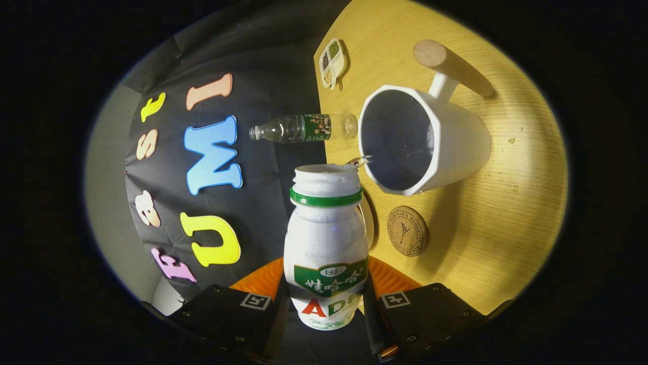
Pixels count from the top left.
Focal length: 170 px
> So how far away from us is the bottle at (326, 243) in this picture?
86 millimetres
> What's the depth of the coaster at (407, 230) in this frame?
229 millimetres
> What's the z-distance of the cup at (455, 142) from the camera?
70 millimetres
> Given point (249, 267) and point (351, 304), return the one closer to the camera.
point (351, 304)
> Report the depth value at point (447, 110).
68 millimetres
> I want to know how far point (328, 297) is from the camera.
88 millimetres
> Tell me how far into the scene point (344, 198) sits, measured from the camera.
86 millimetres
